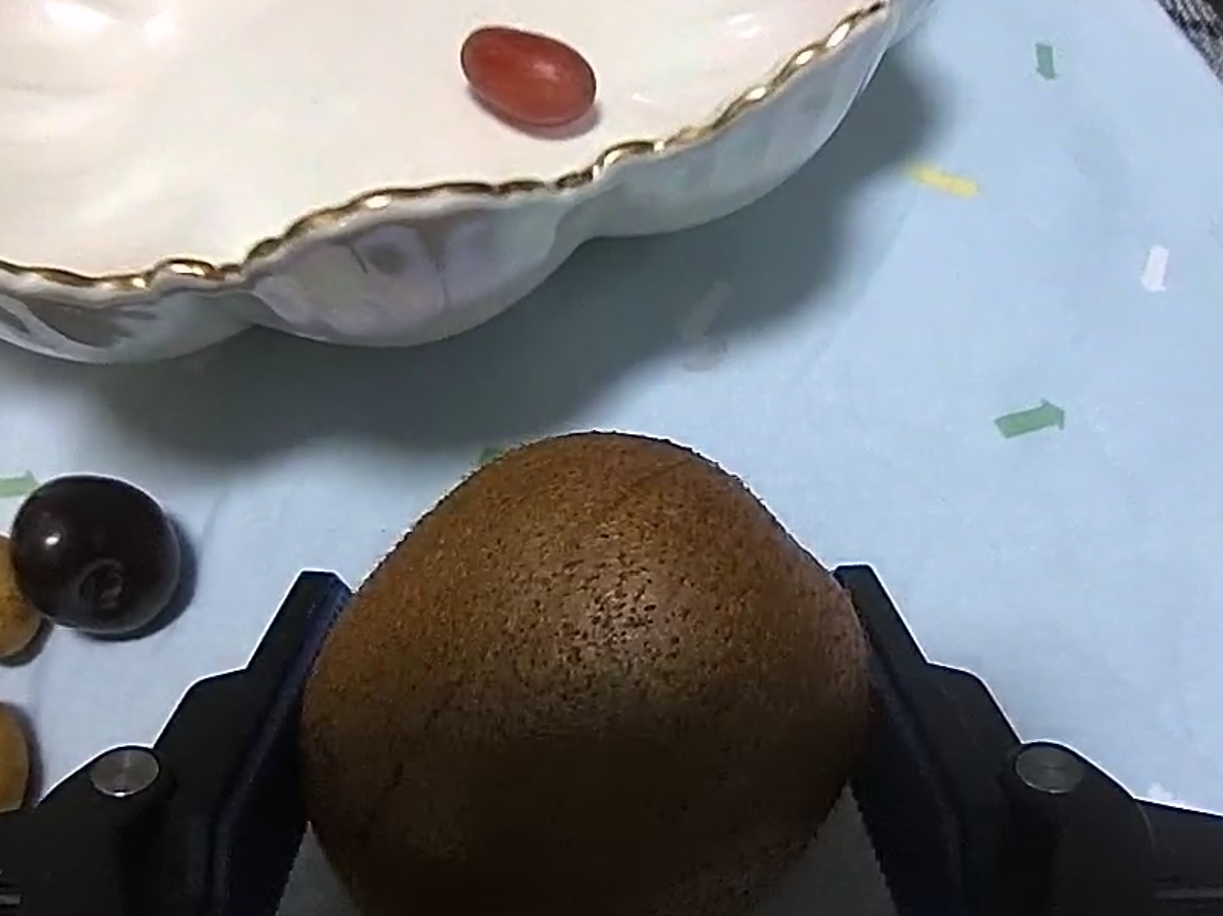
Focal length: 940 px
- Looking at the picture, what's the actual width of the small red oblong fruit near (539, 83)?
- roughly 0.020 m
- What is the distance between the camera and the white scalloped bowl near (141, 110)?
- Depth: 0.217 m.
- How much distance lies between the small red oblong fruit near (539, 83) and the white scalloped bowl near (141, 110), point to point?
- About 0.109 m.
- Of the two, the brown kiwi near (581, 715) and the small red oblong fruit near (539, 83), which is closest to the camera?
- The brown kiwi is closest.
